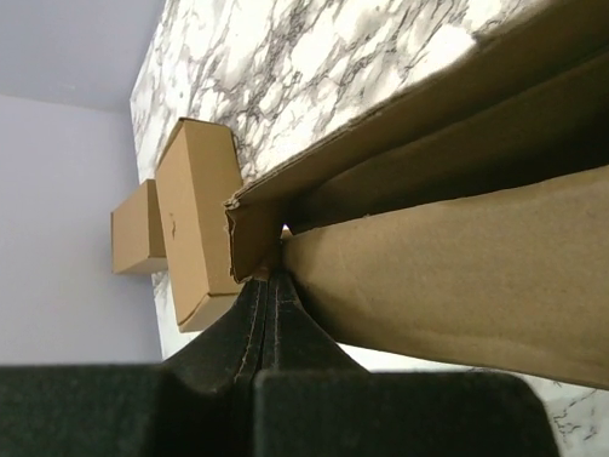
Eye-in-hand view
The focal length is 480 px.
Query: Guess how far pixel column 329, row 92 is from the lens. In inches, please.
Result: 13.7 in
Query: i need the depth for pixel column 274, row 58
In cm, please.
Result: 41.4 cm
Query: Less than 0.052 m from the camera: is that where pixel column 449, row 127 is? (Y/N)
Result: N
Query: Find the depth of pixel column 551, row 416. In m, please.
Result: 0.209 m
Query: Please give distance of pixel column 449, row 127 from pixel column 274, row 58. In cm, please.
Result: 34.8 cm
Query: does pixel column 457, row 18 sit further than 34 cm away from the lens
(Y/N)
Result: N
